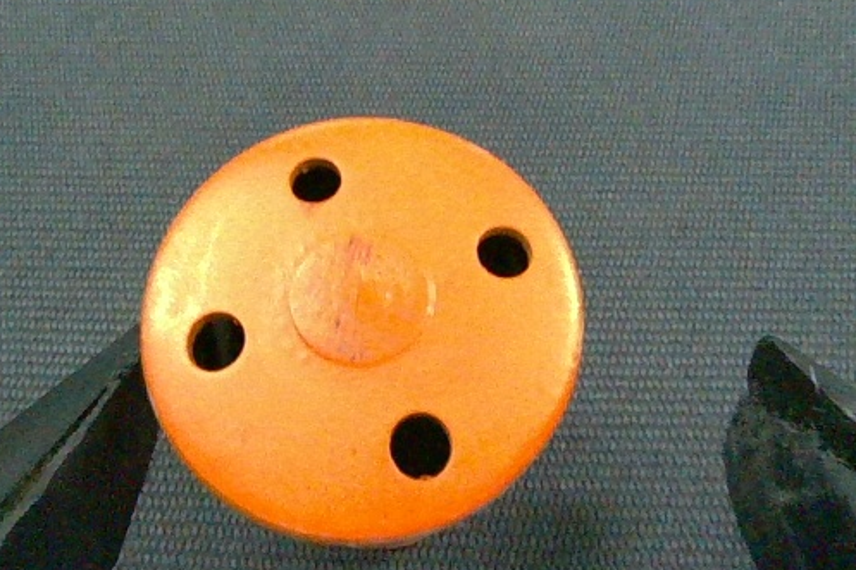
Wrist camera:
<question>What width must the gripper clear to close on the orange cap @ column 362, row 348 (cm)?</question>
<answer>4.7</answer>
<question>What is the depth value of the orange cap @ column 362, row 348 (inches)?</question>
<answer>2.8</answer>
